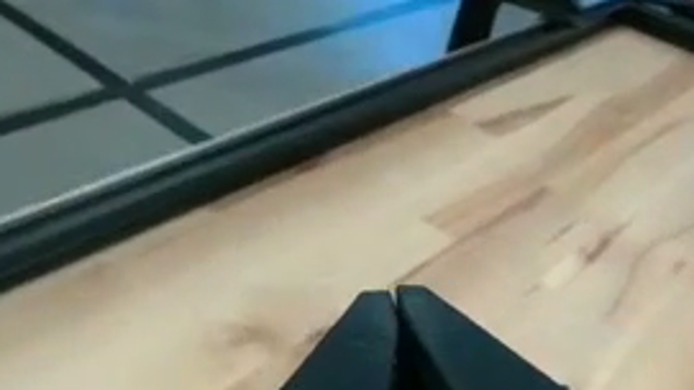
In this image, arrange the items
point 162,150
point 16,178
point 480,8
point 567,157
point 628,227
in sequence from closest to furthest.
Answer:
point 628,227 < point 567,157 < point 480,8 < point 16,178 < point 162,150

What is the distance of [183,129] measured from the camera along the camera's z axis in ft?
6.962

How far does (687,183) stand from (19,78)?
202.3 centimetres

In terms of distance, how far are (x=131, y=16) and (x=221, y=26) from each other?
29.0cm

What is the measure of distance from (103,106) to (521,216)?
1.858 m

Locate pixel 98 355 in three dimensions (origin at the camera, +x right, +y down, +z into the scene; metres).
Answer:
(-0.095, 0.061, 0.314)

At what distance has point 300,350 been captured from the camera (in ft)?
1.109

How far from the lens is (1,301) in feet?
1.075

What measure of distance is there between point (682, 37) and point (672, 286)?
386mm

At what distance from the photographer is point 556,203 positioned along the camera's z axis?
47.3cm

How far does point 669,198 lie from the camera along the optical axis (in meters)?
0.500

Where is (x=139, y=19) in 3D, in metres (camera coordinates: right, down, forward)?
(-0.674, -0.568, 2.652)

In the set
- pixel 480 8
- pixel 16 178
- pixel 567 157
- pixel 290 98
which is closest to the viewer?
pixel 567 157

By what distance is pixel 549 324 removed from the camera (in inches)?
15.00

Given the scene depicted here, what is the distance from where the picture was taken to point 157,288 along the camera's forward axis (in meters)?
0.351

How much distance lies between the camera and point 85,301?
337 millimetres

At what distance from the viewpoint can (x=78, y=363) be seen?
1.013 ft

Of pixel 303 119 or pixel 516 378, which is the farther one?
pixel 303 119

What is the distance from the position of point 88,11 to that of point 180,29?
11.95 inches

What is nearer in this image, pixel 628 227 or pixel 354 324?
pixel 354 324

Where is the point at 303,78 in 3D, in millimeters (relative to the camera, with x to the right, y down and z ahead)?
(-135, -352, 2503)

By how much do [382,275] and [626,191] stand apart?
0.189 m
